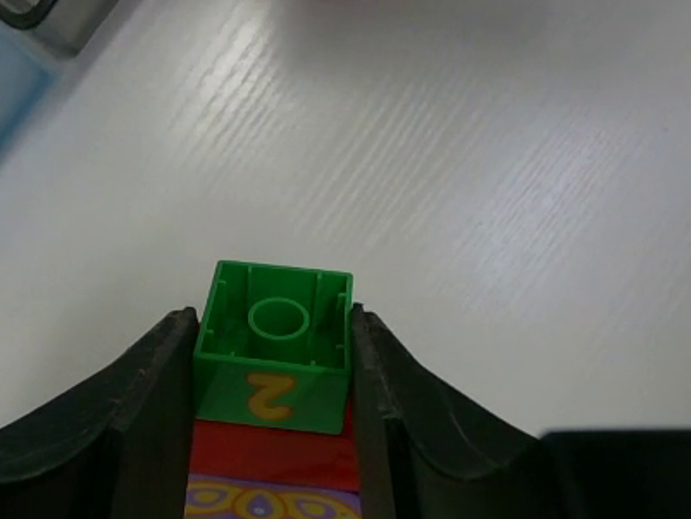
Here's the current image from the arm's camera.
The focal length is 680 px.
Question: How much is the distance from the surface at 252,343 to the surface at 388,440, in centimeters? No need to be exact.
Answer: 6 cm

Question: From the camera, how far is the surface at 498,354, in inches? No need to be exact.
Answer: 10 in

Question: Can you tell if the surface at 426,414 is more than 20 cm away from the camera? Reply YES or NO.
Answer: NO

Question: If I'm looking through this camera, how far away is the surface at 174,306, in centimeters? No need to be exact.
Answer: 24 cm

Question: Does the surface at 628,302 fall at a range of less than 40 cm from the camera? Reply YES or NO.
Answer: YES

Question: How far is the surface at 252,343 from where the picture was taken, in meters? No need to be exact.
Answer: 0.14 m

